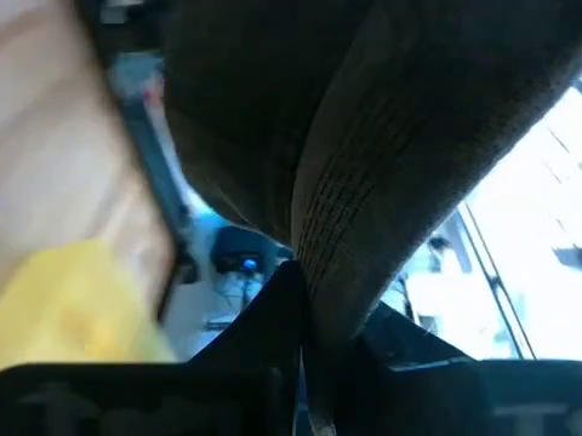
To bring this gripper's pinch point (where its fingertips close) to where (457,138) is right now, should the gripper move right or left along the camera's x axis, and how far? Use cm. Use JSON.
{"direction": "right", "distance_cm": 2.2}

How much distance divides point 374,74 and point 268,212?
0.167 feet

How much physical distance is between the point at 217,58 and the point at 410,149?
0.061m

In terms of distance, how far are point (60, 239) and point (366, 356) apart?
1.349ft

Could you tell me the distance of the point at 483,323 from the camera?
3253mm

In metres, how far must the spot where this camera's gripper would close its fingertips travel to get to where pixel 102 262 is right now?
0.326

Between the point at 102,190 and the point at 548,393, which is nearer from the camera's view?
the point at 548,393

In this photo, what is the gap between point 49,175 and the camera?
38.1cm

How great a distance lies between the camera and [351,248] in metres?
0.080

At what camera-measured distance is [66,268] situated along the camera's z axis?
0.348 m

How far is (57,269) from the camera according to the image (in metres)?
0.349

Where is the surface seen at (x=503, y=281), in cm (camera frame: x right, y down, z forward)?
(163.1, 48.9, 307.2)

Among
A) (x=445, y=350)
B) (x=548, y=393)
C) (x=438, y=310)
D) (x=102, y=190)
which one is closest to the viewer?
(x=548, y=393)

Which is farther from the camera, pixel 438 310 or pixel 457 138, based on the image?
pixel 438 310

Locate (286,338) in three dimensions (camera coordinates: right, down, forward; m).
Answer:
(-0.001, 0.020, 0.066)

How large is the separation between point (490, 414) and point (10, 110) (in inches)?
16.39

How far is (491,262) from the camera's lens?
3175 mm

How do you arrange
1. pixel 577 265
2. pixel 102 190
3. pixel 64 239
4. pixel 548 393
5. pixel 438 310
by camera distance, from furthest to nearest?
1. pixel 438 310
2. pixel 577 265
3. pixel 102 190
4. pixel 64 239
5. pixel 548 393

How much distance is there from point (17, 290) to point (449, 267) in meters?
3.676

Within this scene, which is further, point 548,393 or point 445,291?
point 445,291

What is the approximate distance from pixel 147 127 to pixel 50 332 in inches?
12.40

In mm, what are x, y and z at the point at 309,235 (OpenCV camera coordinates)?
(4, 4, 88)

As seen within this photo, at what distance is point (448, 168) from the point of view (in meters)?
0.070

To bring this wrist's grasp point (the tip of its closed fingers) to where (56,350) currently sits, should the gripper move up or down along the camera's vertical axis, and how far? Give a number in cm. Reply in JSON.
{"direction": "down", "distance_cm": 11.2}

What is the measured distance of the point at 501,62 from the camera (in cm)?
6.5

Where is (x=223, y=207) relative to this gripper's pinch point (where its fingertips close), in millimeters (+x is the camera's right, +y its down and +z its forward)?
(-28, -22, 17)

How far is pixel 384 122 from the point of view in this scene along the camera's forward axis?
0.245 ft
